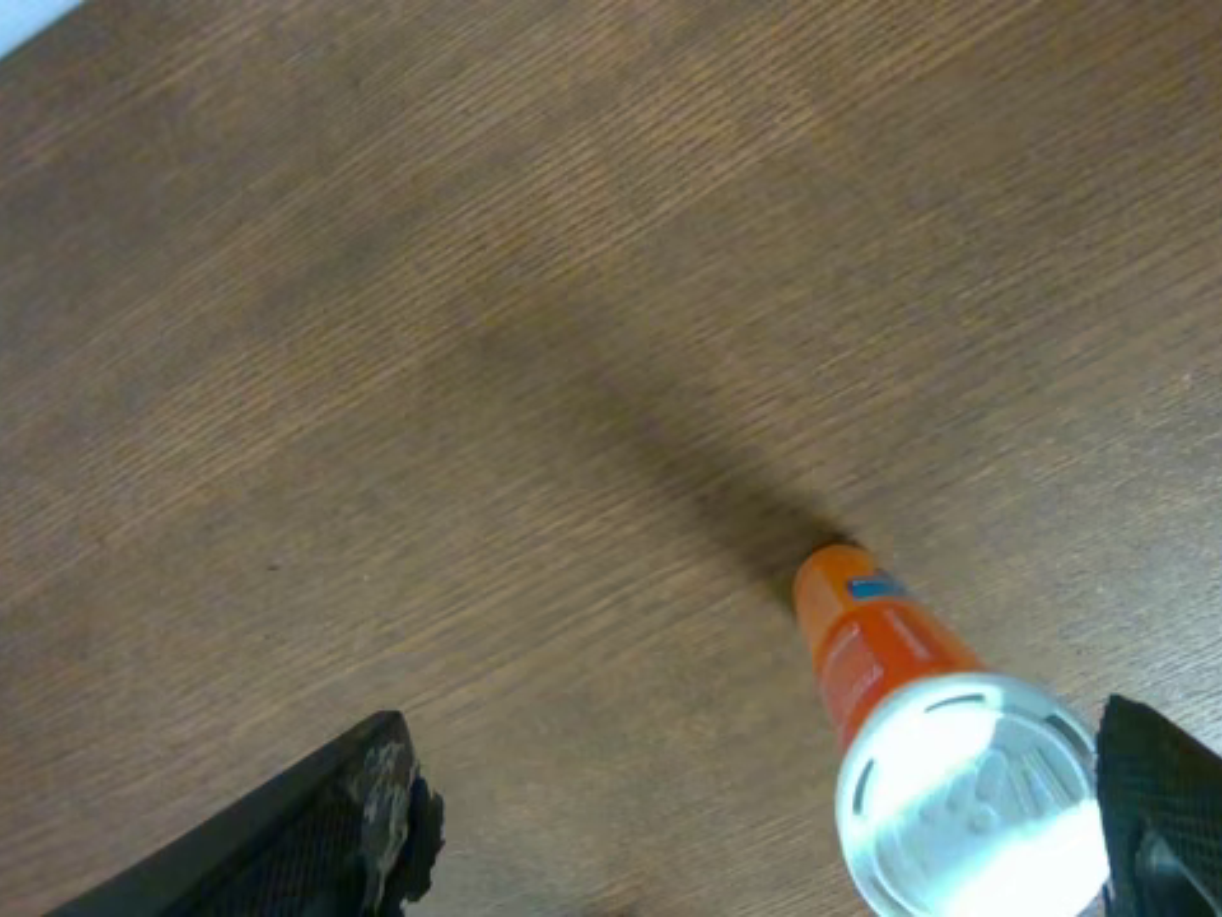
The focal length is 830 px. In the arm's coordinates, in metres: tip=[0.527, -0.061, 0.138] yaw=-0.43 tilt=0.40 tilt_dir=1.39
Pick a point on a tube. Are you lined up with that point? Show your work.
Tube: at (920, 714)
Where the gripper would land: (778, 556)
Error right in the picture ~ 0.024 m
Error up in the picture ~ 0.003 m
Picture right, in the arm's axes = (cos(yaw), sin(yaw)) = (cos(-0.43), sin(-0.43)) = (0.909, -0.417)
Picture up, in the arm's axes = (-sin(yaw), cos(yaw)) = (0.417, 0.909)
Move = error right * picture right + error up * picture up = 0.024 * (0.909, -0.417) + 0.003 * (0.417, 0.909) = (0.023, -0.007) m
New position = tip + move = (0.527, -0.061) + (0.023, -0.007) = (0.550, -0.068) m
Length of the move = sqrt(0.023**2 + (-0.007)**2) = 0.024 m
Lined up (within 0.02 m)? 0.024 >= 0.02, so no
